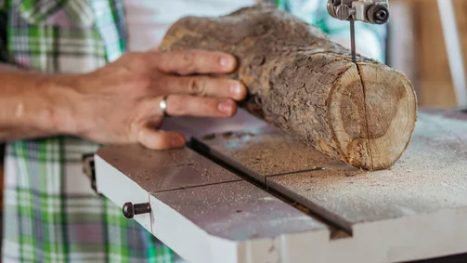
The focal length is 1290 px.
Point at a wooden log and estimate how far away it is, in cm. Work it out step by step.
Pixel: (308, 83)
Endpoints: (184, 18), (408, 140)
Size in the image = √((408 − 184)² + (140 − 18)²) = 255 px
Real size ≈ 23.0 cm
Depth = focal length × real size ÷ size in the image = 1290 × 23.0 ÷ 255 = 116.4 cm
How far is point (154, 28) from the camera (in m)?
1.452
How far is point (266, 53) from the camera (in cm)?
124.1
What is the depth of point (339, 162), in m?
1.140
